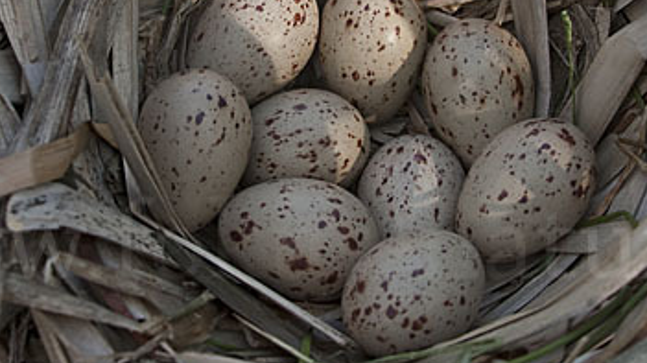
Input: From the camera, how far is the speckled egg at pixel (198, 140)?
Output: around 444 millimeters
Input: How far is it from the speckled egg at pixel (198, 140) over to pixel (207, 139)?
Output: around 3 millimeters
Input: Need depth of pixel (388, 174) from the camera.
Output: around 472 millimeters
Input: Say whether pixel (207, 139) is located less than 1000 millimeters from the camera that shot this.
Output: yes
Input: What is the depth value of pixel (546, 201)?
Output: around 434 millimeters
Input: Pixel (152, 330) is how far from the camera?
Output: around 378 millimeters
